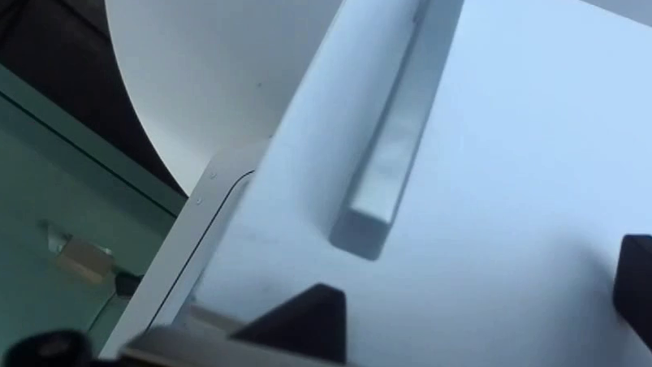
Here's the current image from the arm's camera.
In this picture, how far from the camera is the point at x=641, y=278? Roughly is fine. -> ~0.15 metres
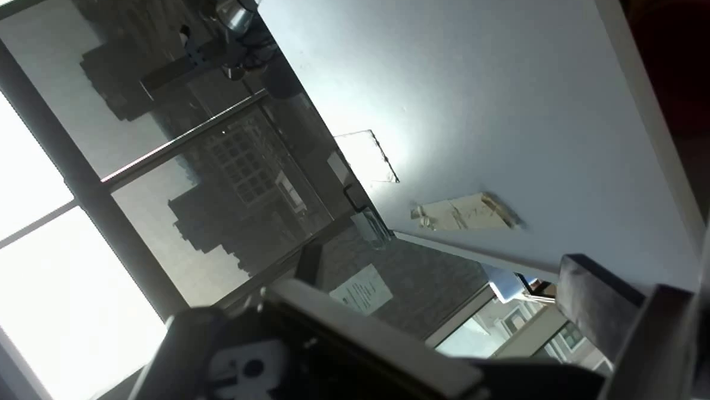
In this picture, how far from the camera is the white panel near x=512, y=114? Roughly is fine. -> ~0.20 metres
